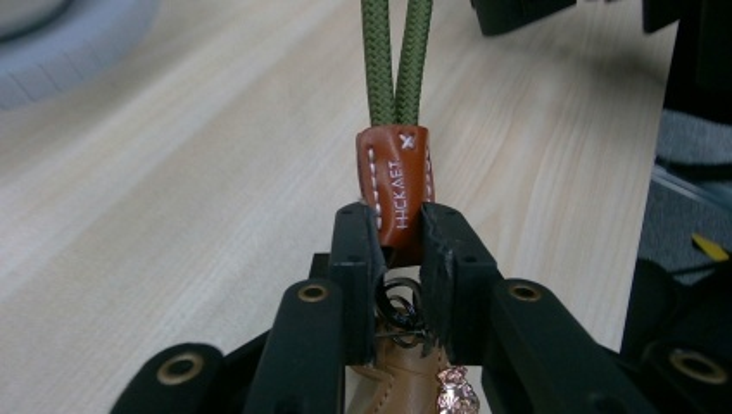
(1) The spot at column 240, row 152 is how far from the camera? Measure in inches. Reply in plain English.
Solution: About 6.2 in from the camera.
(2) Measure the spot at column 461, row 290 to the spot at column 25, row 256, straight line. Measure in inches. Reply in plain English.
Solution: My estimate is 5.6 in.
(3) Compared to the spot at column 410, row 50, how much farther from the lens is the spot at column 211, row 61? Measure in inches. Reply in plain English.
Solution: My estimate is 3.6 in.
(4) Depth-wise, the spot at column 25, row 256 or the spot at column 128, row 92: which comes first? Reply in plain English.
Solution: Looks like the spot at column 25, row 256.
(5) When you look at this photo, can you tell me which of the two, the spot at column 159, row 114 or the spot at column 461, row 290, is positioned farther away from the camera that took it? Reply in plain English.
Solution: The spot at column 159, row 114 is more distant.
